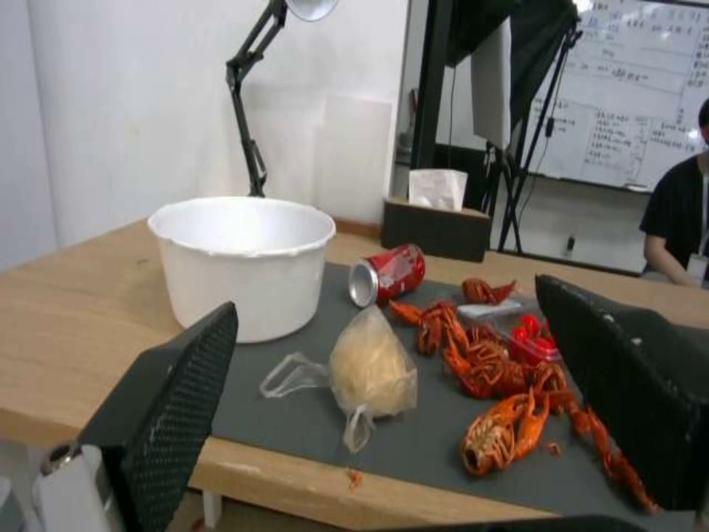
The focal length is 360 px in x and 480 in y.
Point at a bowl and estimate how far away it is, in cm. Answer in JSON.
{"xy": [255, 237], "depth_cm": 57.7}
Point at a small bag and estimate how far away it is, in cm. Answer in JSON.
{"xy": [370, 372], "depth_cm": 31.7}
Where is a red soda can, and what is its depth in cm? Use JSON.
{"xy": [380, 278], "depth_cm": 52.7}
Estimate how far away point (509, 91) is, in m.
1.24
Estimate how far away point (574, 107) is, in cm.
243.7
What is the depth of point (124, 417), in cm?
7.1
